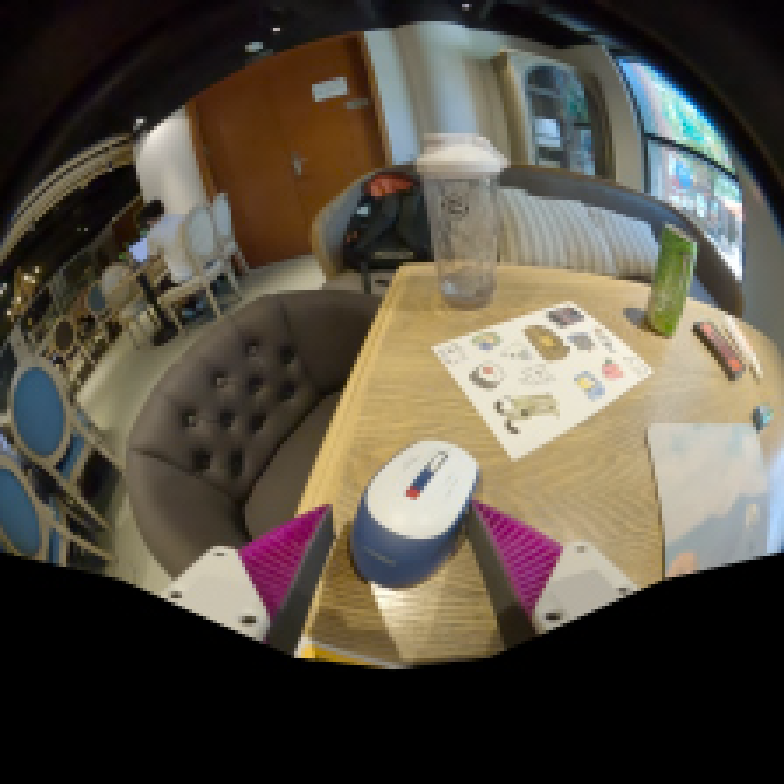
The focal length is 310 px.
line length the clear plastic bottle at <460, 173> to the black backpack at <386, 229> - 33.9 inches.
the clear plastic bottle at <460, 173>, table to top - 8.4 inches.
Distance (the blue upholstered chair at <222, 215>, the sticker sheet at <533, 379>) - 119.6 inches.
